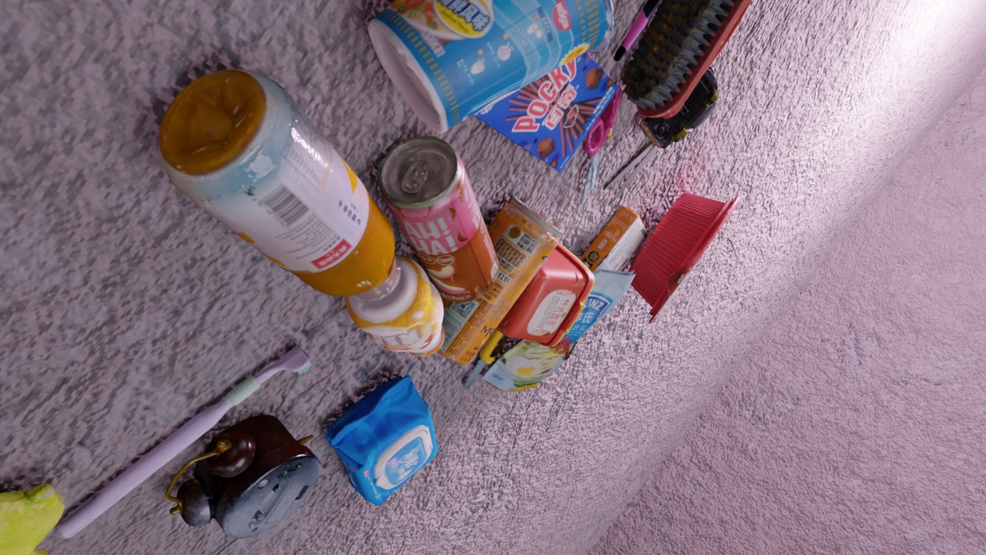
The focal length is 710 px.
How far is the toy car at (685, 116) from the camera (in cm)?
70.3
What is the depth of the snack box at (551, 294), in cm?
68.0
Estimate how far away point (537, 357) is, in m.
0.765
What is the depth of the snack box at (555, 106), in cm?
53.1
